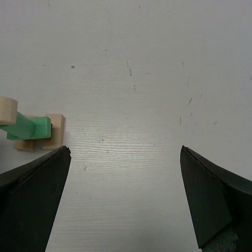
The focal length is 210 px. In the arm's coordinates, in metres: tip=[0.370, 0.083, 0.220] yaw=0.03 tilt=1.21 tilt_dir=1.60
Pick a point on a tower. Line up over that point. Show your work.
Tower: at (23, 128)
Where the gripper would land: (129, 177)
Offset right in the image ≈ -0.141 m
Offset up in the image ≈ 0.054 m
Image right, in the arm's axes = (cos(yaw), sin(yaw)) = (cos(0.03), sin(0.03)) = (1.000, 0.030)
Image up, in the arm's axes = (-sin(yaw), cos(yaw)) = (-0.030, 1.000)
Move = offset right × image right + offset up × image up = -0.141 × (1.000, 0.030) + 0.054 × (-0.030, 1.000) = (-0.143, 0.050) m
Goal = tip + move = (0.370, 0.083) + (-0.143, 0.050) = (0.227, 0.133) m
Distance to move = √((-0.143)² + 0.050²) = 0.151 m
Lined up to begin with (within 0.02 m)? 0.151 ≥ 0.02, so no
